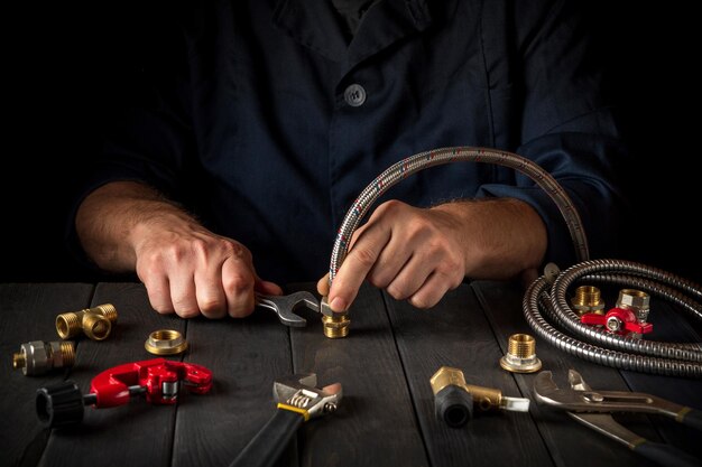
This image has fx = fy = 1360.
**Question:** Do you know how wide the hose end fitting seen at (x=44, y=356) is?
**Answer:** approximately 27mm

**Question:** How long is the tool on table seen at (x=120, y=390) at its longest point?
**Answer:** approximately 144mm

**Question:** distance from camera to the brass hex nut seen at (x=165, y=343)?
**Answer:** approximately 1213mm

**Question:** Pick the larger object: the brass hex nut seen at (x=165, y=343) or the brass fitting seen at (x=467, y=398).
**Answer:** the brass fitting

